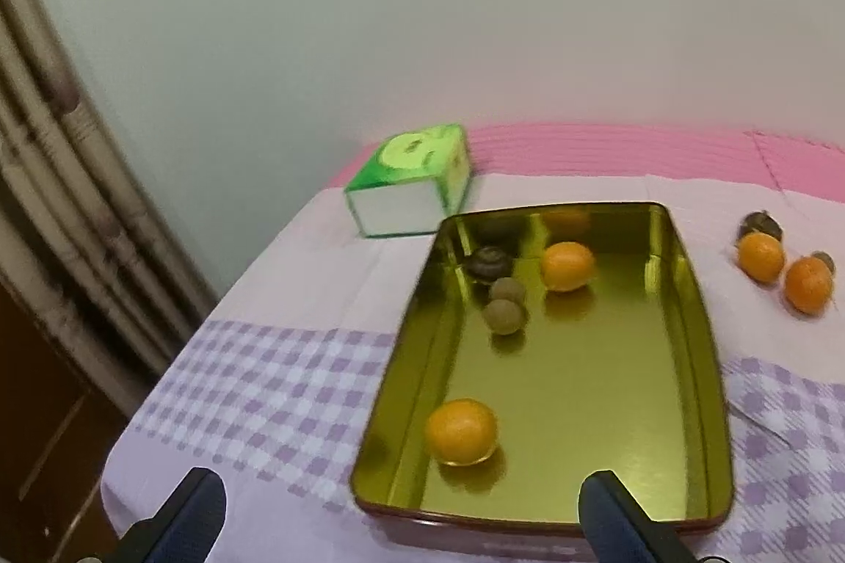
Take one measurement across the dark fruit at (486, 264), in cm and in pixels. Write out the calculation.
Real size ~ 3.4 cm
Endpoints: (467, 273), (509, 255)
Size in the image = sqrt((509 - 467)**2 + (273 - 255)**2) = 46 px
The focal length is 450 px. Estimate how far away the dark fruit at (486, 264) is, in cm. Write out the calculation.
Depth = focal length * real size / size in the image = 450 * 3.4 / 46 = 33.3 cm
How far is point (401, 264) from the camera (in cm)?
39.5
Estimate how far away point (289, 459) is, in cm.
27.9
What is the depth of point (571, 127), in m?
0.500
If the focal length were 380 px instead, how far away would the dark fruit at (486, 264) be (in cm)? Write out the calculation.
Depth = focal length * real size / size in the image = 380 * 3.4 / 46 = 28.1 cm
